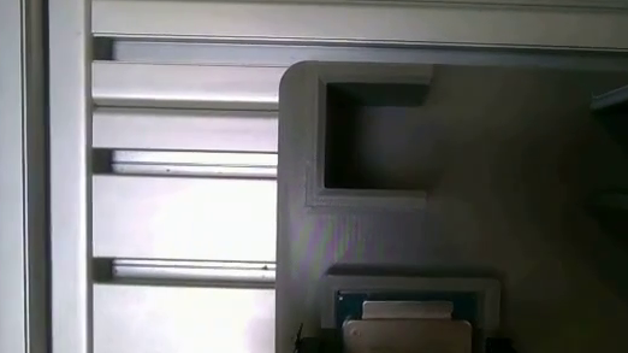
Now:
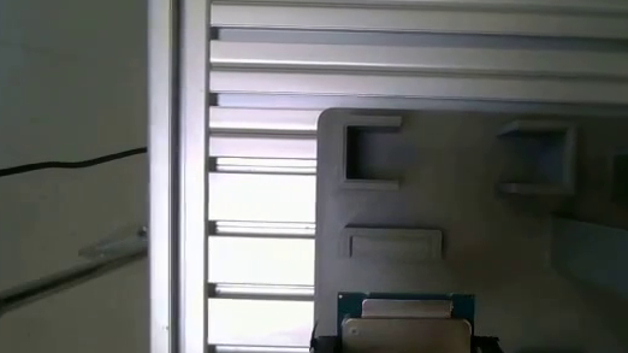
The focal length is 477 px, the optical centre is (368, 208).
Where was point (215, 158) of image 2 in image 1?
[107, 151]
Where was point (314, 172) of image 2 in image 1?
[274, 176]
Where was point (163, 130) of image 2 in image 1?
[13, 103]
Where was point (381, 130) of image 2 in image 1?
[392, 99]
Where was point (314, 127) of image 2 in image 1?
[274, 97]
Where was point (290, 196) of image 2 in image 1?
[236, 215]
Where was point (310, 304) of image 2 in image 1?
out of view
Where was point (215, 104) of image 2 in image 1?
[104, 57]
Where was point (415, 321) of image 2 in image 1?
moved
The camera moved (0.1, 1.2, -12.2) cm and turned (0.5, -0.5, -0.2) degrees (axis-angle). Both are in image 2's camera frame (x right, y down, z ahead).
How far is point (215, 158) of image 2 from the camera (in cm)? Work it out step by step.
In image 1: (107, 151)
Lens distortion: small
Corrected for the turn = (107, 151) rotated by (-0.5, 0.5, 0.2) degrees = (113, 155)
Parallax in x = 113 - 215 = -102 px
Pixels from centre = 113 - 368 = -255 px
Depth = (focal length * move right - pixels from centre * move ahead) / parallax = (477 * 0.1 - (-255) * (-12.2)) / (-102) = (47.7 - 3111) / (-102) = -3063.3 / (-102) = 30.0 cm
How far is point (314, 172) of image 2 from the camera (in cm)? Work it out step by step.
In image 1: (274, 176)
Lens distortion: small
Corrected for the turn = (274, 176) rotated by (-0.5, 0.5, 0.2) degrees = (278, 180)
Parallax in x = 278 - 314 = -36 px
Pixels from centre = 278 - 368 = -90 px
Depth = (focal length * move right - pixels from centre * move ahead) / parallax = (477 * 0.1 - (-90) * (-12.2)) / (-36) = (47.7 - 1098) / (-36) = -1050.3 / (-36) = 29.2 cm
